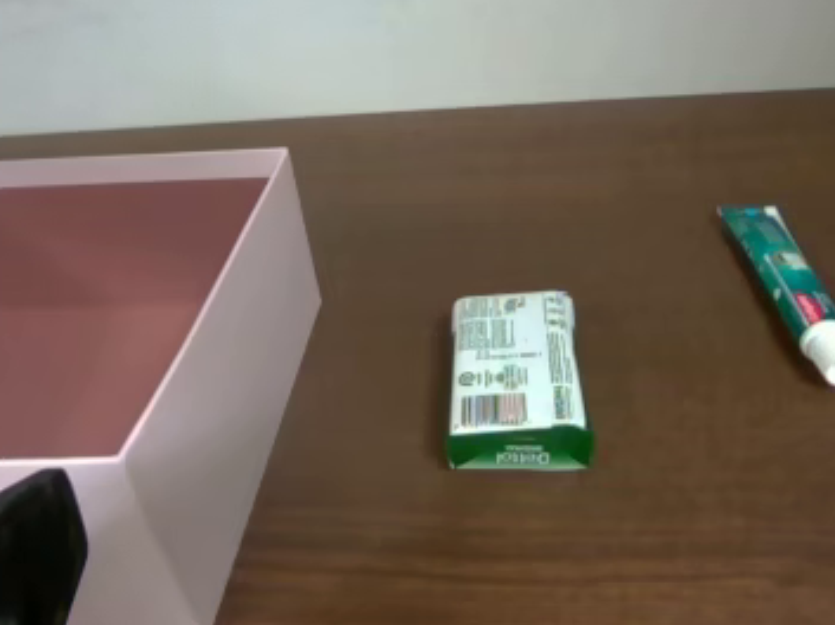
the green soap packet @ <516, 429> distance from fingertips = 0.202 m
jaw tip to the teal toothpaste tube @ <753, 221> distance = 0.368 m
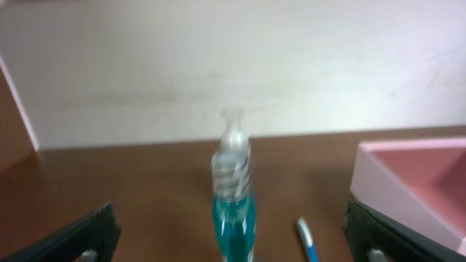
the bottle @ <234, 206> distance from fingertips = 0.098 m
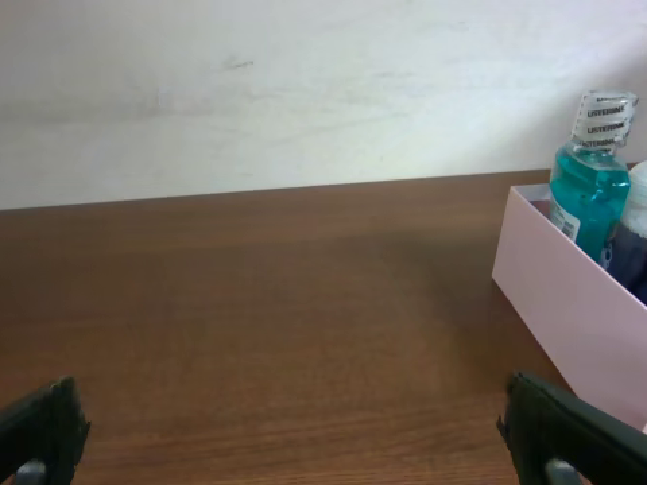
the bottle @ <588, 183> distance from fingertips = 0.291 m
